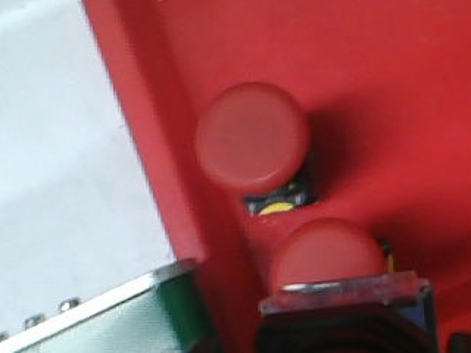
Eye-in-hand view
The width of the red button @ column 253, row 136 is 3.9 centimeters.
